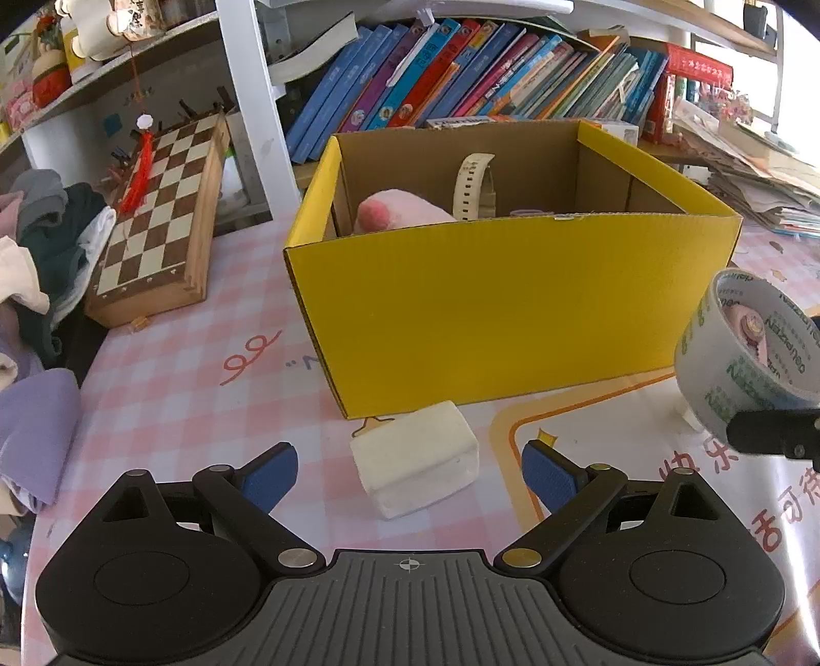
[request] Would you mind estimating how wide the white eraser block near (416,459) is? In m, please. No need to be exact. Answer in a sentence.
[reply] A grasp on the white eraser block near (416,459) requires a jaw opening of about 0.05 metres.
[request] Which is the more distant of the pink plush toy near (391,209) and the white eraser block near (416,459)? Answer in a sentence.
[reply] Given the pink plush toy near (391,209) and the white eraser block near (416,459), the farther one from the lens is the pink plush toy.
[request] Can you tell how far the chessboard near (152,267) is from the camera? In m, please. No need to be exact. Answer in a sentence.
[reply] The depth of the chessboard near (152,267) is 0.30 metres.
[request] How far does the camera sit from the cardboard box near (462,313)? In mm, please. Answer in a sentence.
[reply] The depth of the cardboard box near (462,313) is 172 millimetres.
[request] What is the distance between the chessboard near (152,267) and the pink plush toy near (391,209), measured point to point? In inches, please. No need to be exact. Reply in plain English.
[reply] Straight-line distance, the chessboard near (152,267) to the pink plush toy near (391,209): 10 inches.
